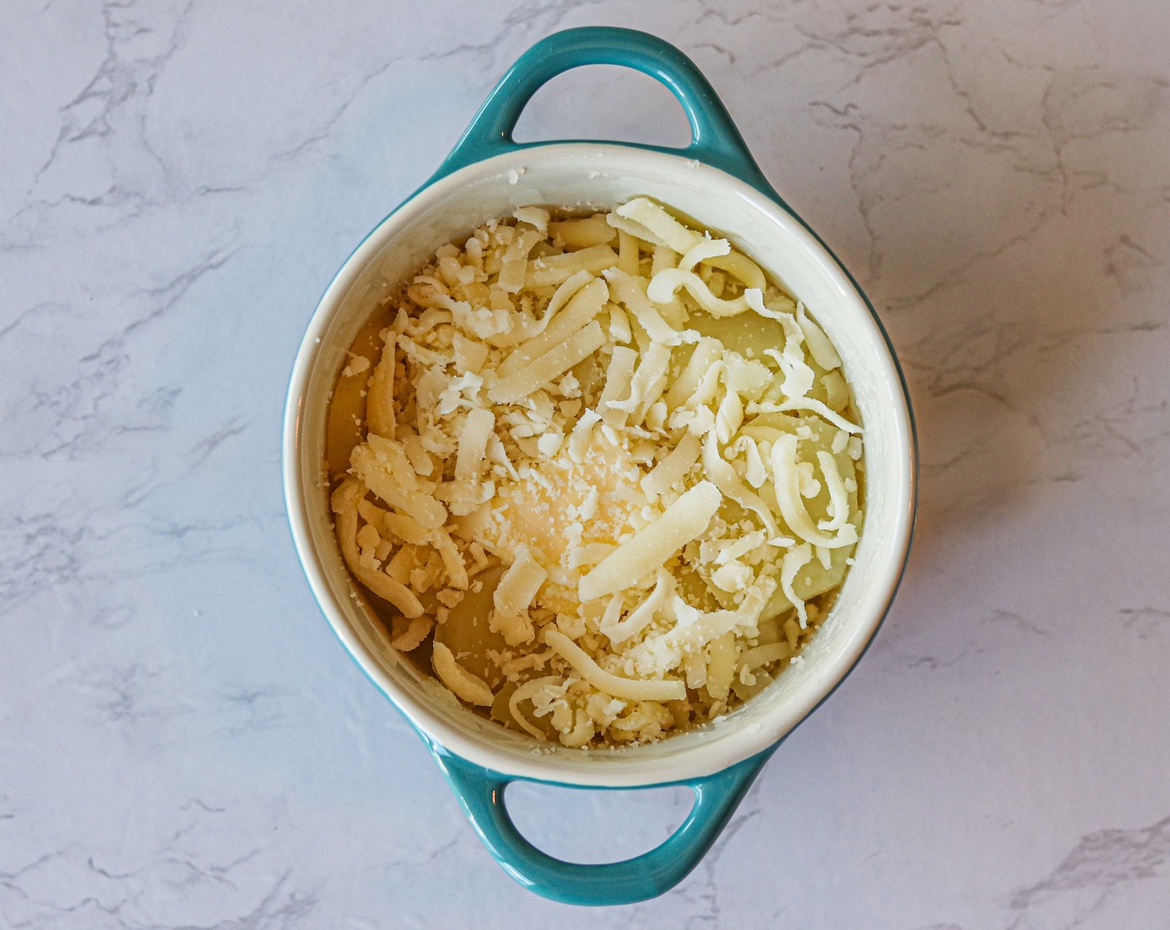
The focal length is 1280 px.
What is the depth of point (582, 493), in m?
0.221
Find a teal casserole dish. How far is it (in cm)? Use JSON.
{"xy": [763, 239], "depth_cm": 21.7}
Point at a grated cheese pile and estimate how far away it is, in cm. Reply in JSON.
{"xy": [598, 474], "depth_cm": 22.1}
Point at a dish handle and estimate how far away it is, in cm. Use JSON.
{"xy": [608, 51], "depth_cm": 20.3}
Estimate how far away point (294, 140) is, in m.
0.245
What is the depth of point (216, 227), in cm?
24.6
